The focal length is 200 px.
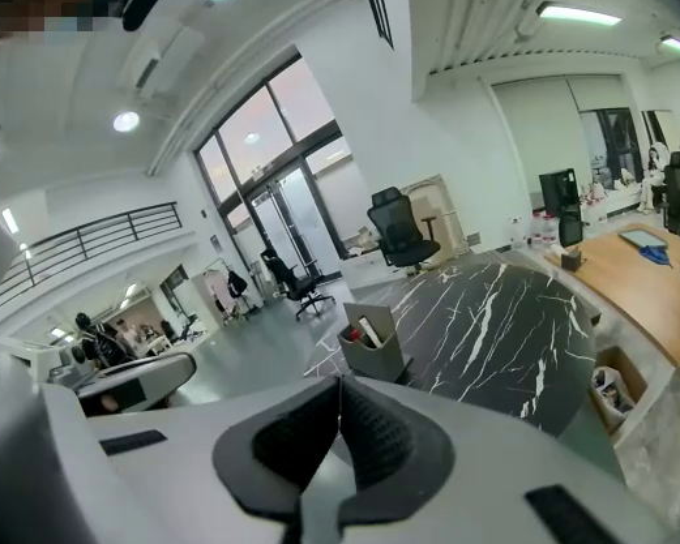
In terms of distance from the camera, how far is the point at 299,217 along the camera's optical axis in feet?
12.75

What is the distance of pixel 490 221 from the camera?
2602 millimetres

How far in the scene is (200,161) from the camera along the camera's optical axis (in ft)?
13.58

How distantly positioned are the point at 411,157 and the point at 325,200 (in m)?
1.68

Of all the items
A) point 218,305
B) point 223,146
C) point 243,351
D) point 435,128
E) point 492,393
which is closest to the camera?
point 492,393

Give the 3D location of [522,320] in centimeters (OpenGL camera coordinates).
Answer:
(43.5, -11.1, -36.0)

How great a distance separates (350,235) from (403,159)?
1.60 metres

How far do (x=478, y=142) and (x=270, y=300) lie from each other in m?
5.32

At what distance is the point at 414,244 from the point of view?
216.8 cm

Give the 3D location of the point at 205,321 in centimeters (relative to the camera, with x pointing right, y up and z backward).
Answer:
(-375.3, -135.4, -478.7)

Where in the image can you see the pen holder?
[370, 345]

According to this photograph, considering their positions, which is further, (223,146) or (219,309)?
(219,309)

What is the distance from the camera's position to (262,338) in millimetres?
3063

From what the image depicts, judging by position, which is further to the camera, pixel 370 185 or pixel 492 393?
pixel 370 185

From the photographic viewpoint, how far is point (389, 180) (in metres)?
2.92

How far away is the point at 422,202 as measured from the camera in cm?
278.7

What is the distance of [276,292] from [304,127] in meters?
3.59

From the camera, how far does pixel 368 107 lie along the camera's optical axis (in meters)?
2.58
